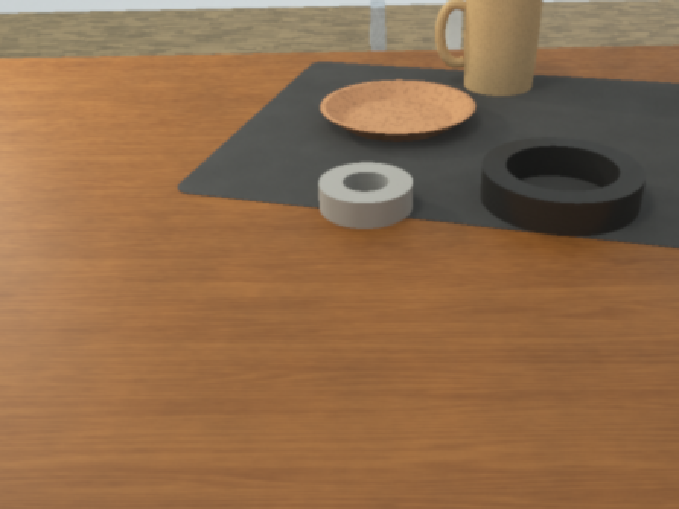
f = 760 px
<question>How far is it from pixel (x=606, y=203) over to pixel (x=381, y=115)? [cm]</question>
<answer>25.5</answer>
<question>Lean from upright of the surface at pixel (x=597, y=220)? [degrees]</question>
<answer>0</answer>
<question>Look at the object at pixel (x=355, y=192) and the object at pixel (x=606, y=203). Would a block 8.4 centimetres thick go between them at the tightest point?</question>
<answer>no</answer>
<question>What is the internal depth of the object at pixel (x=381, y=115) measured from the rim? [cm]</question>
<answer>1.1</answer>
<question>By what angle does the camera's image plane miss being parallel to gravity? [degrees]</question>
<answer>31</answer>
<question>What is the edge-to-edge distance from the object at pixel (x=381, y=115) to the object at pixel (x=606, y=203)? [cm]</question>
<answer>6.8</answer>
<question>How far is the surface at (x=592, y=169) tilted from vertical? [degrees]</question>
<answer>0</answer>
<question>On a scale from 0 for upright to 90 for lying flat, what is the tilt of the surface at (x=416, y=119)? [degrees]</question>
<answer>90</answer>
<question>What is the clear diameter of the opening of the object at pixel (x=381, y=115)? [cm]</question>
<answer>12.7</answer>
